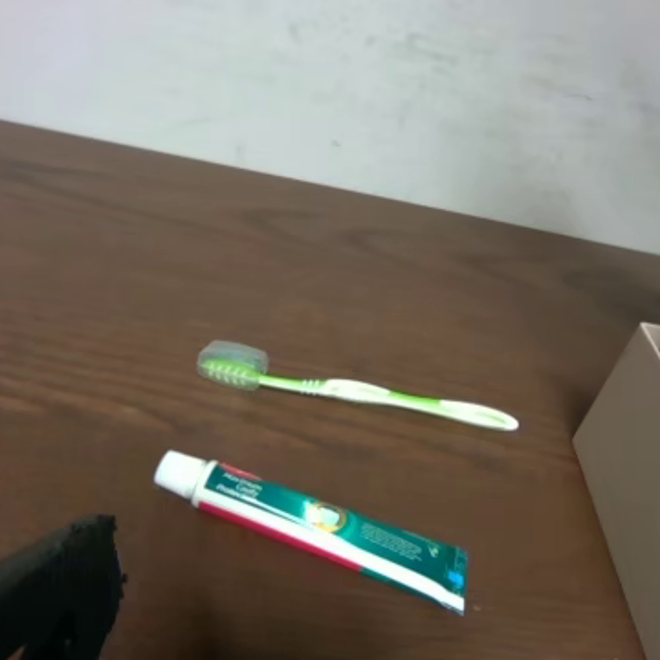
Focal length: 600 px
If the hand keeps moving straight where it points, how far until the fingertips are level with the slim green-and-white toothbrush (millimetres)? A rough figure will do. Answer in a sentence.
Looking down the gripper's axis, the fingertips are behind the slim green-and-white toothbrush by 220 mm.
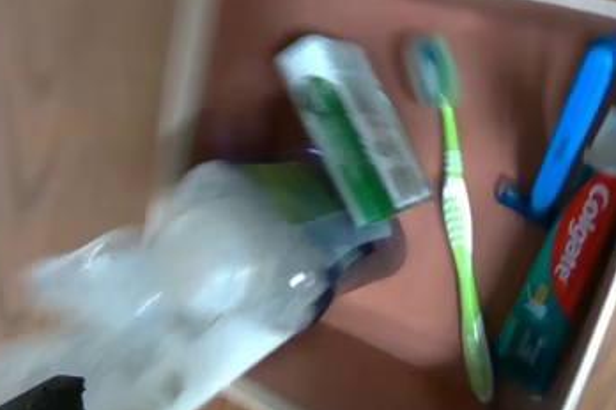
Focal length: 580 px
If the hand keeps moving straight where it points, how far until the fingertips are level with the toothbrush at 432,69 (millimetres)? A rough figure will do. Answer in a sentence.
Looking down the gripper's axis, the fingertips are behind the toothbrush at 432,69 by 208 mm.
